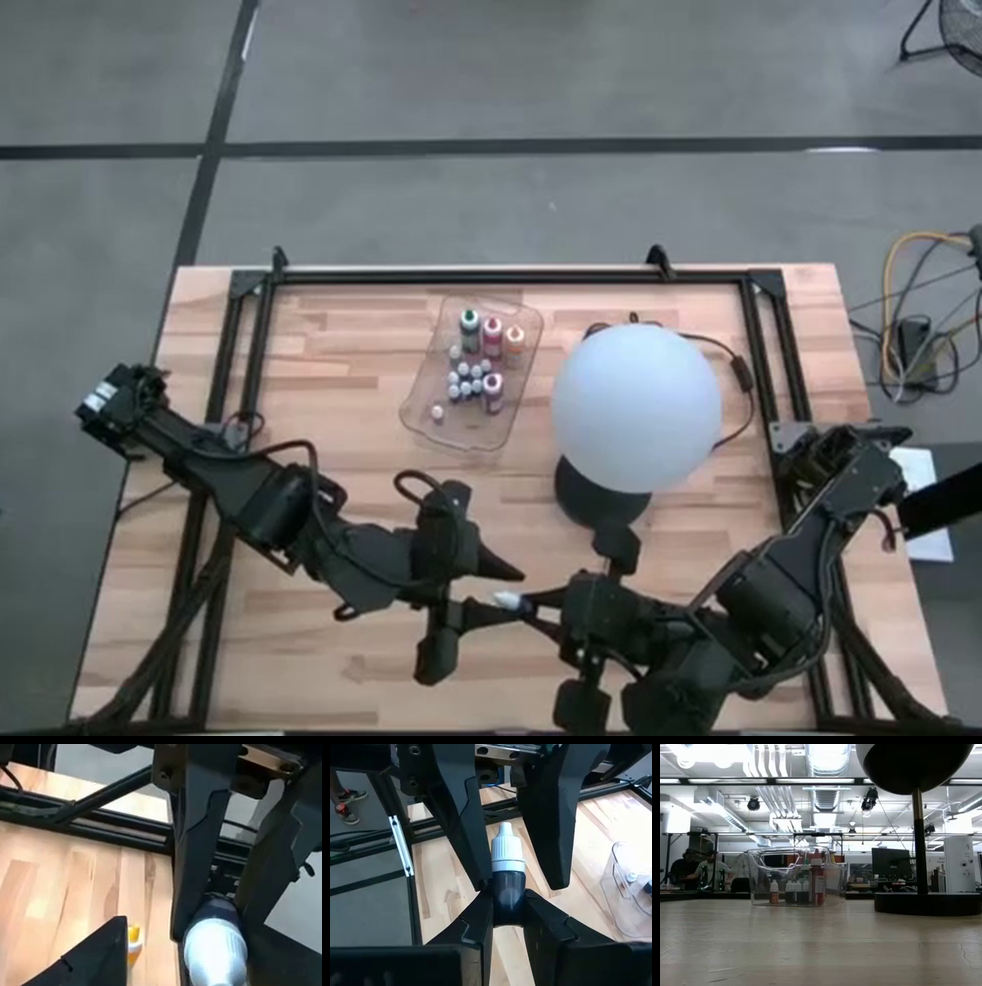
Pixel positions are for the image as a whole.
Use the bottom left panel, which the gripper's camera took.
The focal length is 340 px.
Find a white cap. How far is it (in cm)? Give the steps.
Pixel: (215, 957)
Edge pixels: (184, 960), (246, 960)
Size in pixels = 246 - 184 = 62 px
Actual size ~ 1.6 cm
Depth = focal length * actual size / size in pixels = 340 * 1.6 / 62 = 8.8 cm
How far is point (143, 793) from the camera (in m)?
0.76
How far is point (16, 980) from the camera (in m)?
0.42
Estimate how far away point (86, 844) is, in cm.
60.9
